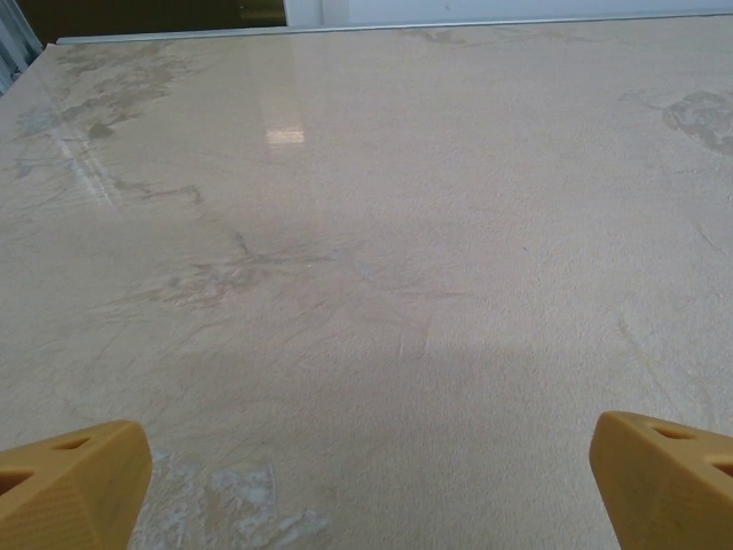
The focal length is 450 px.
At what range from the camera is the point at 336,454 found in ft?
0.51

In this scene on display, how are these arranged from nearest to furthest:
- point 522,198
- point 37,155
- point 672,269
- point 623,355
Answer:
point 623,355, point 672,269, point 522,198, point 37,155

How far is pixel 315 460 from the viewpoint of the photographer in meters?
0.15

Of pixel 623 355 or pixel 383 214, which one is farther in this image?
pixel 383 214

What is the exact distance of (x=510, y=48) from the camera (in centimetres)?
33.9

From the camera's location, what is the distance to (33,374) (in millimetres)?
179

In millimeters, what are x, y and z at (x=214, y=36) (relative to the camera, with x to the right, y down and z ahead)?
(-124, -198, 372)

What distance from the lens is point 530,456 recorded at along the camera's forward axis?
15.3 cm

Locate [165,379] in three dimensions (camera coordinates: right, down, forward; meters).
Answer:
(-0.078, 0.043, 0.176)

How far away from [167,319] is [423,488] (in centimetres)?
12.6

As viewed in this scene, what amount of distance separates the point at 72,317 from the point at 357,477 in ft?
0.47

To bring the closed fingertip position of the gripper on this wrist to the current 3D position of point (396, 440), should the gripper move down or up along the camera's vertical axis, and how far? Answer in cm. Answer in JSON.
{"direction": "down", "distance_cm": 2.5}

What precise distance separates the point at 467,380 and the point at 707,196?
172mm

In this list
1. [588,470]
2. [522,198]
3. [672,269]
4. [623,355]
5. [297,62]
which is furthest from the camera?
[297,62]

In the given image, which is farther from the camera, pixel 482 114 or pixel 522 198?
pixel 482 114

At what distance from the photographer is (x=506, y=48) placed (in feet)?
1.11

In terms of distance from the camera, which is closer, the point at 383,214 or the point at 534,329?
the point at 534,329

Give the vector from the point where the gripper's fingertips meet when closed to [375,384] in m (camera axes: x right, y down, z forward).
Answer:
(0.004, 0.009, 0.078)

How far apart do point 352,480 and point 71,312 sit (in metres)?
0.14

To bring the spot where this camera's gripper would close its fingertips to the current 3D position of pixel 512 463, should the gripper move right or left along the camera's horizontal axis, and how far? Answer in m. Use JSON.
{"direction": "right", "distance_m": 0.051}

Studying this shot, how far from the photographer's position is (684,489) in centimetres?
6.8

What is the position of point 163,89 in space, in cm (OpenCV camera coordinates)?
(-14.3, -13.1, 32.0)

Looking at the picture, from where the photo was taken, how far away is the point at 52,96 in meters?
0.32

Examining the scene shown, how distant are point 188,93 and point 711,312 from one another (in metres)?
0.33

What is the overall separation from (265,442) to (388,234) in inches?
4.41

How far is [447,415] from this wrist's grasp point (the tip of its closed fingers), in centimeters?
7.8

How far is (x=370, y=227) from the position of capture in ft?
0.74
